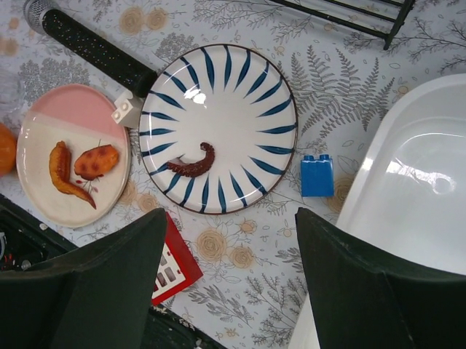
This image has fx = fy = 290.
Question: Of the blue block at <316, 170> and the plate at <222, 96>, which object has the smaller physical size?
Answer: The blue block.

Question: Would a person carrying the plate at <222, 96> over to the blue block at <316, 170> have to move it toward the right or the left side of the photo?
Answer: Right.

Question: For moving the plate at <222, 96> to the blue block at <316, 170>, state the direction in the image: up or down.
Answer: Down.

